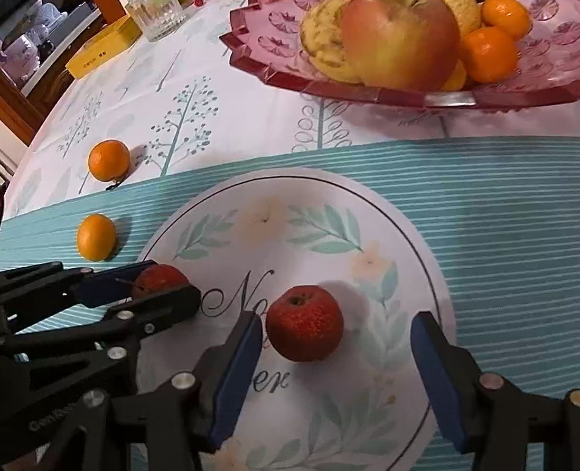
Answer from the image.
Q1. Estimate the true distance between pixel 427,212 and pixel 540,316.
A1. 8.0 cm

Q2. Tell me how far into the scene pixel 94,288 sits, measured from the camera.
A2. 15.4 cm

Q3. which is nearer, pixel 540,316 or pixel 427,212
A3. Pixel 540,316

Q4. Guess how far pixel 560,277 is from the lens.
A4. 11.6 cm

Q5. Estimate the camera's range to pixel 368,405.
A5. 12.6 cm

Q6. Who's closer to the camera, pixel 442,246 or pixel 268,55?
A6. Pixel 442,246

